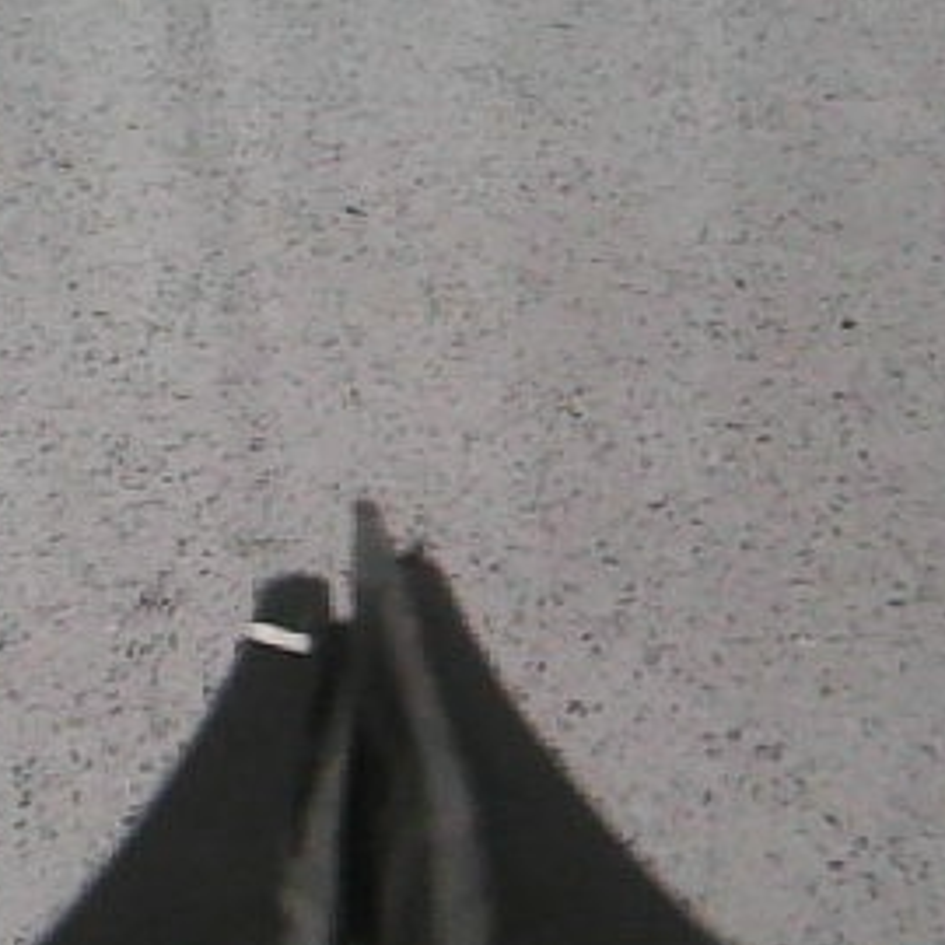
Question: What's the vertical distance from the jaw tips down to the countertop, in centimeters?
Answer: About 16.6 cm.

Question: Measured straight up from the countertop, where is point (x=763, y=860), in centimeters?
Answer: About 0.0 cm.

